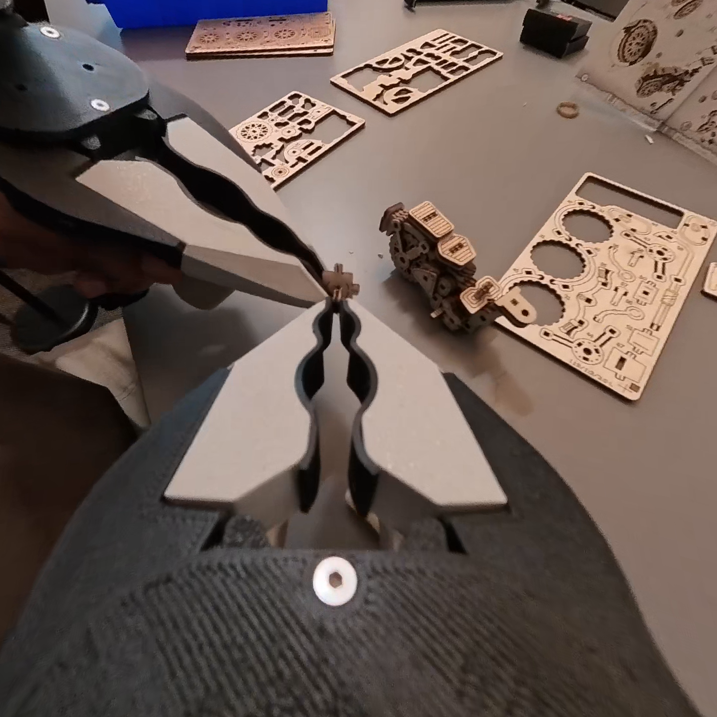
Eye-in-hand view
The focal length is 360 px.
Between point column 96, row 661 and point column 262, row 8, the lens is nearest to point column 96, row 661.
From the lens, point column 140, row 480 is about 6.6 cm away.
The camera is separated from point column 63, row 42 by 12.5 cm.
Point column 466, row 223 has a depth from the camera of 25.6 cm.
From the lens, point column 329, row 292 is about 15.6 cm away.
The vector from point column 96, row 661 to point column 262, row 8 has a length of 58.9 cm.
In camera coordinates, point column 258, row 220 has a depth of 14.6 cm.
